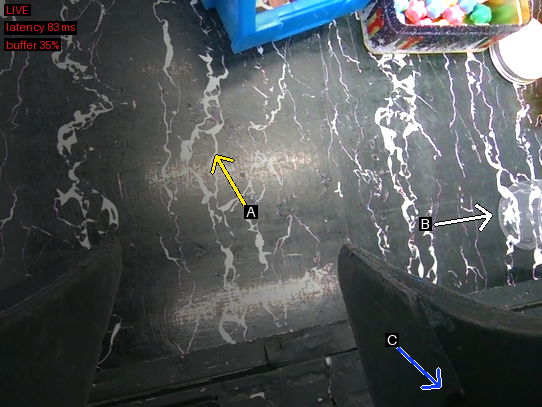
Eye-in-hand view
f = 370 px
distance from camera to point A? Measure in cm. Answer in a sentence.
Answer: In this image, the depth of point A is roughly 34.9 centimeters.
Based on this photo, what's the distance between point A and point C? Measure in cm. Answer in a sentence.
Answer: In the real scene, point A and point C are separated by 29.5 centimeters, point to point.
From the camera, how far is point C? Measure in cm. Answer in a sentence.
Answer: The camera is separated from point C by 8.0 centimeters.
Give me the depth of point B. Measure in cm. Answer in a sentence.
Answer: The range from the camera to point B is 44.7 centimeters.
